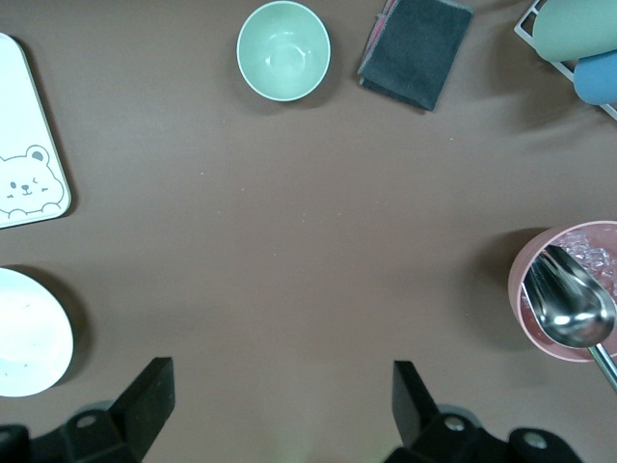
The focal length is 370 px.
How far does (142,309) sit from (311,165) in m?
0.365

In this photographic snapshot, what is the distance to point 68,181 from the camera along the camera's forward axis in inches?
22.51

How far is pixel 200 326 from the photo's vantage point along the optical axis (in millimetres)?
617

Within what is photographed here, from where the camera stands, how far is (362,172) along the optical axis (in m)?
0.558

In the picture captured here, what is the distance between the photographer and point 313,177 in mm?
561

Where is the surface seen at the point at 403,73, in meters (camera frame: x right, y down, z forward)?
(0.127, -0.218, 0.508)

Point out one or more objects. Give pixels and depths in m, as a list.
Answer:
- metal scoop (571, 305): 0.513 m

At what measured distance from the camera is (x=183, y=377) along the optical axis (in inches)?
25.07

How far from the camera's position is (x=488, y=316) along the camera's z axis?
600 mm

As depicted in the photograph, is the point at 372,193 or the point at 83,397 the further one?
the point at 83,397

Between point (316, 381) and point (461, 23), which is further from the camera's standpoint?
point (316, 381)

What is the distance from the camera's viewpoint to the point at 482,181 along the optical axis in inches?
21.89

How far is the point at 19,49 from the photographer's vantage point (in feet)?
1.719

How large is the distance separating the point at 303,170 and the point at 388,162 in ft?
0.415

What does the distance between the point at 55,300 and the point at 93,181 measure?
0.652ft

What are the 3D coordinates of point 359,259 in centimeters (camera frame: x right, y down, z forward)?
(7.5, 4.2, 58.6)

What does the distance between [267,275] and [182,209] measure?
0.547ft
